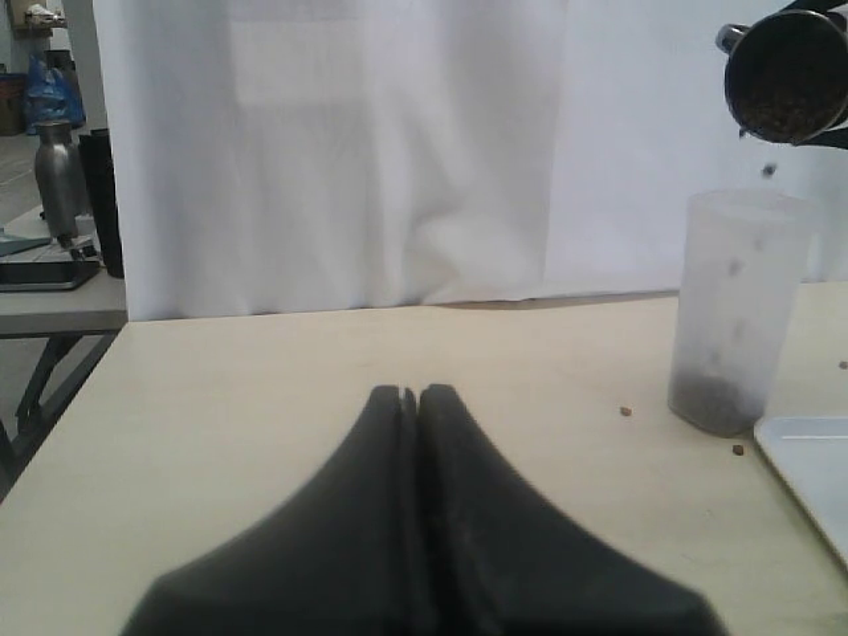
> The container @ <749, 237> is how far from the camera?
about 444 millimetres
